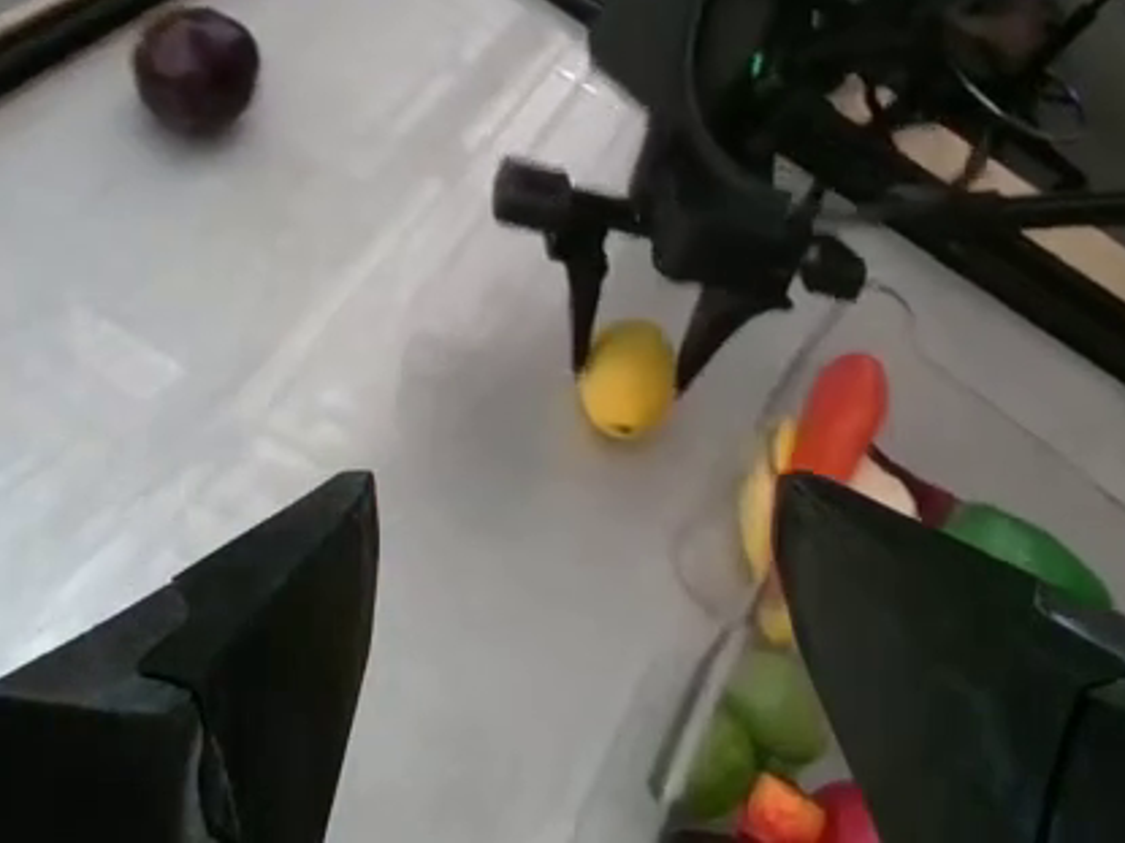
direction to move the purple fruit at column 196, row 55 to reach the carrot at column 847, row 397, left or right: right
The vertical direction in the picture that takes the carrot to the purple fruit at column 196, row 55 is up.
